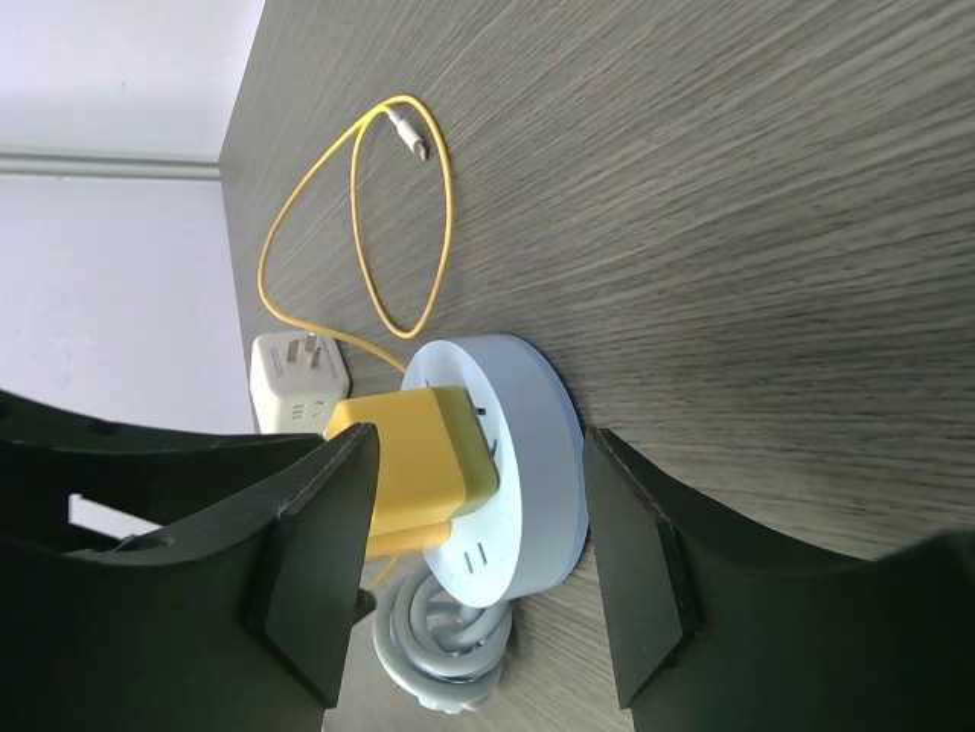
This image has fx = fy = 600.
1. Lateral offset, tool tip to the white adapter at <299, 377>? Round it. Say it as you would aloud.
Thirteen centimetres left
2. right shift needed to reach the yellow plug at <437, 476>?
Nope
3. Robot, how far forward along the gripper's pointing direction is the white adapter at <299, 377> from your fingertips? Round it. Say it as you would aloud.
Seventeen centimetres
